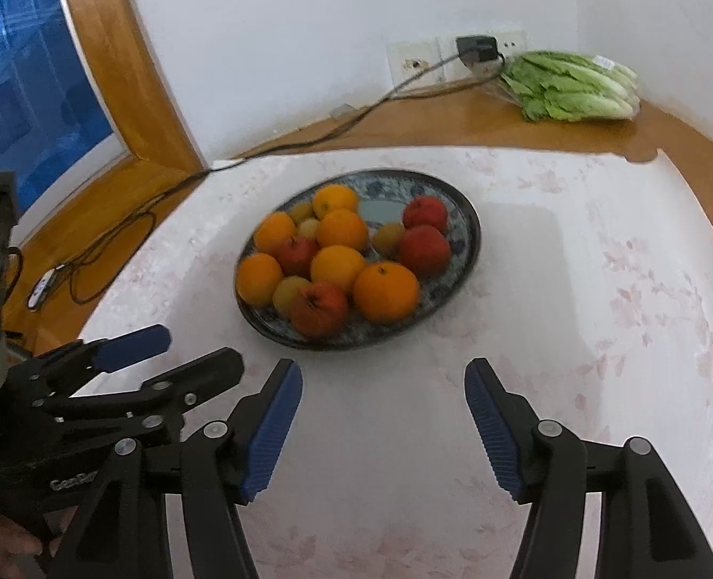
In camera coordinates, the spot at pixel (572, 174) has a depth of 239 mm.
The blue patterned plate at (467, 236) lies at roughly 203 mm from the camera.
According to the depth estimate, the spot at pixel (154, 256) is 327 mm from the camera.
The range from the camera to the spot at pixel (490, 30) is 396 mm.
